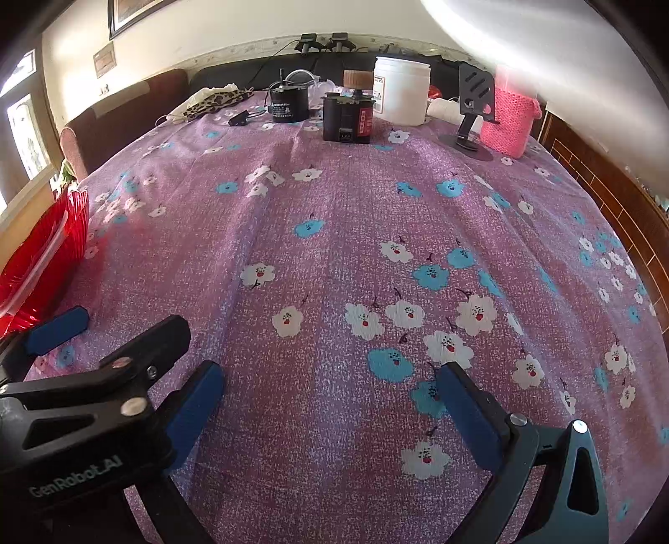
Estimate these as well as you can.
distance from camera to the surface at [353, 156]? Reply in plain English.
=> The distance from the camera to the surface at [353, 156] is 233 mm.
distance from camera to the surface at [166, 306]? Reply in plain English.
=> The distance from the camera to the surface at [166, 306] is 133 mm.
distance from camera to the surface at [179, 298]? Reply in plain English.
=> The distance from the camera to the surface at [179, 298] is 137 mm.
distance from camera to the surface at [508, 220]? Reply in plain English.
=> The distance from the camera to the surface at [508, 220] is 170 mm.
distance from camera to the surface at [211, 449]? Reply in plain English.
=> The distance from the camera to the surface at [211, 449] is 87 mm.
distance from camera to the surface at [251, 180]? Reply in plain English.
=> The distance from the camera to the surface at [251, 180] is 210 mm.
